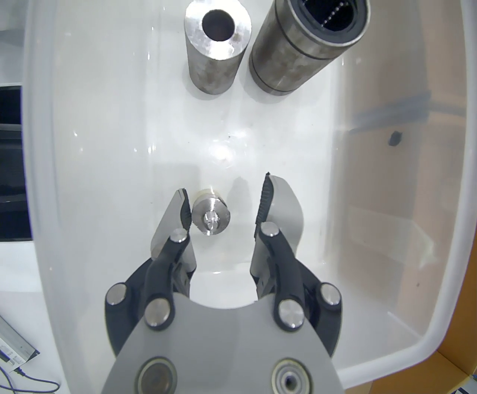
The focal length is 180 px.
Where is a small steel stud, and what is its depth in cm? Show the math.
Pixel: (209, 221)
Edges: (196, 199), (225, 228)
Span in the image = √((225 − 196)² + (228 − 199)²) = 41 px
Real span ≈ 2.7 cm
Distance from the camera = focal length × real span ÷ span in the image = 180 × 2.7 ÷ 41 = 11.9 cm
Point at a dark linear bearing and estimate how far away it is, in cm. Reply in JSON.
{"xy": [310, 40], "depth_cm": 8.4}
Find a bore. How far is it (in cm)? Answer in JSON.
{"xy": [218, 25], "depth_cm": 9.9}
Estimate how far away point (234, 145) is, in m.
0.16
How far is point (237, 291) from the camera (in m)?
0.18
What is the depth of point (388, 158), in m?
0.12
